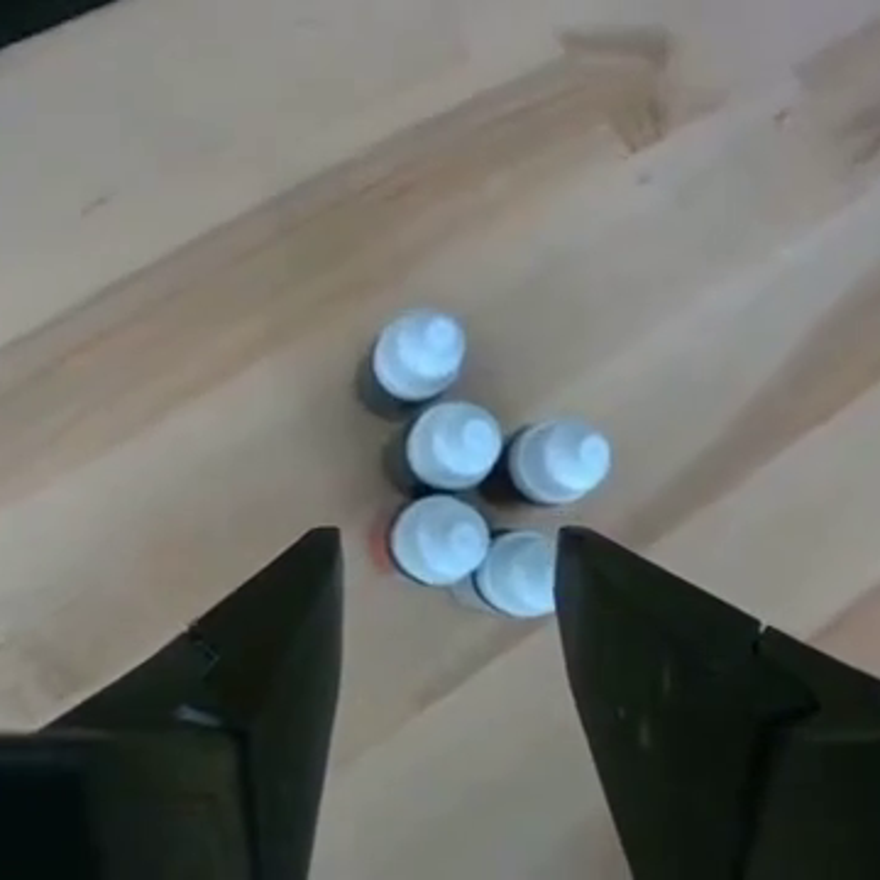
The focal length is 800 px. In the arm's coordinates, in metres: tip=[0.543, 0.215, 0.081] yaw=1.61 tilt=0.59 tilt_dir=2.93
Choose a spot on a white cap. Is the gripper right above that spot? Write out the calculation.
White cap: at (438, 536)
Going straight down, the gripper lands at: (375, 589)
Error right in the image ≈ 0.006 m
Error up in the image ≈ 0.010 m
Image right, in the arm's axes = (cos(yaw), sin(yaw)) = (cos(1.61), sin(1.61)) = (-0.039, 0.999)
Image up, in the arm's axes = (-sin(yaw), cos(yaw)) = (-0.999, -0.039)
Move = error right × image right + error up × image up = 0.006 × (-0.039, 0.999) + 0.010 × (-0.999, -0.039) = (-0.010, 0.006) m
New position = tip + move = (0.543, 0.215) + (-0.010, 0.006) = (0.533, 0.221) m
Distance to move = √((-0.010)² + 0.006²) = 0.012 m
Lined up (within 0.02 m)? 0.012 < 0.02, so yes
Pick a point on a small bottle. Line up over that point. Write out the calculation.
Small bottle: at (446, 451)
Going straight down, the gripper lands at: (375, 589)
Error right in the image ≈ 0.008 m
Error up in the image ≈ 0.026 m
Image right, in the arm's axes = (cos(yaw), sin(yaw)) = (cos(1.61), sin(1.61)) = (-0.039, 0.999)
Image up, in the arm's axes = (-sin(yaw), cos(yaw)) = (-0.999, -0.039)
Move = error right × image right + error up × image up = 0.008 × (-0.039, 0.999) + 0.026 × (-0.999, -0.039) = (-0.026, 0.007) m
New position = tip + move = (0.543, 0.215) + (-0.026, 0.007) = (0.517, 0.222) m
Distance to move = √((-0.026)² + 0.007²) = 0.027 m
Lined up before moving (within 0.02 m)? 0.027 ≥ 0.02, so no
